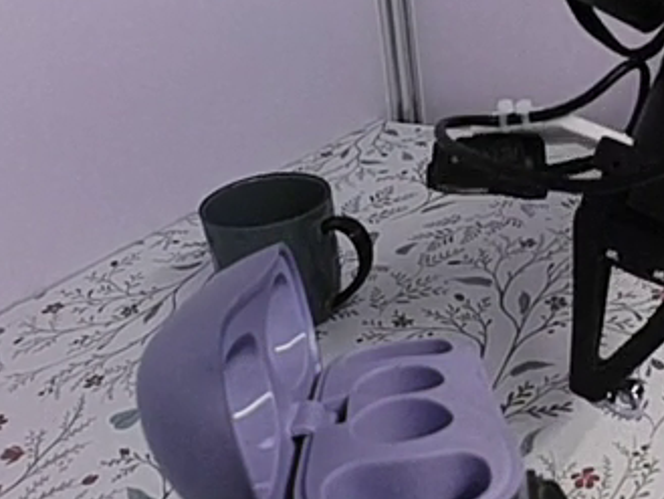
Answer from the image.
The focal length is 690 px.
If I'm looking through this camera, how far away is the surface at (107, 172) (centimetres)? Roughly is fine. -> 61 cm
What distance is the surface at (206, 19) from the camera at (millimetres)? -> 644 mm
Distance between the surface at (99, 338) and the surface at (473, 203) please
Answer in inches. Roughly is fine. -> 14 in
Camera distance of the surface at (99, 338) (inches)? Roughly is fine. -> 20 in
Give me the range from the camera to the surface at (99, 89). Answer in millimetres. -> 578 mm
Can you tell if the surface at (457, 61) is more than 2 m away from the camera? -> no
